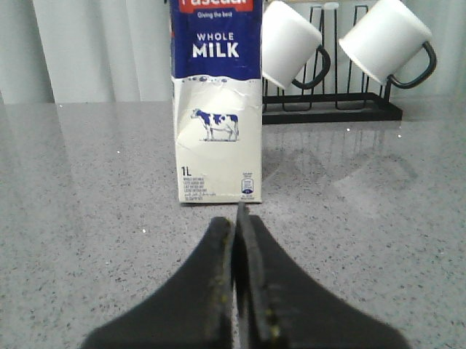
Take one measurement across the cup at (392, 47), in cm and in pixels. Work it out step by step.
True size ~ 11.8 cm
Opposite edges: (362, 17), (425, 79)
Apparent size = sqrt((425 - 362)**2 + (79 - 17)**2) = 88 px
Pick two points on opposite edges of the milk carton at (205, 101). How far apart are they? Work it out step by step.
True size ~ 7.0 cm
Opposite edges: (173, 101), (261, 101)
Apparent size = 261 - 173 = 88 px
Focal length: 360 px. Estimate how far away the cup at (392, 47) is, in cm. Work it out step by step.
Depth = focal length * true size / apparent size = 360 * 11.8 / 88 = 48.3 cm
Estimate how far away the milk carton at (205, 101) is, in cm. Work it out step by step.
Depth = focal length * true size / apparent size = 360 * 7.0 / 88 = 28.6 cm
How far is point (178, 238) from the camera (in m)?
0.282
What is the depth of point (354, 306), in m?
0.212
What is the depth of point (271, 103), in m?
0.641
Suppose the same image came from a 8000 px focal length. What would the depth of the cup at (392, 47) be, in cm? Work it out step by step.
Depth = focal length * true size / apparent size = 8000 * 11.8 / 88 = 1072.7 cm
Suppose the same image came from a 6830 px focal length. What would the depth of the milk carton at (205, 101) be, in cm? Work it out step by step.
Depth = focal length * true size / apparent size = 6830 * 7.0 / 88 = 543.3 cm
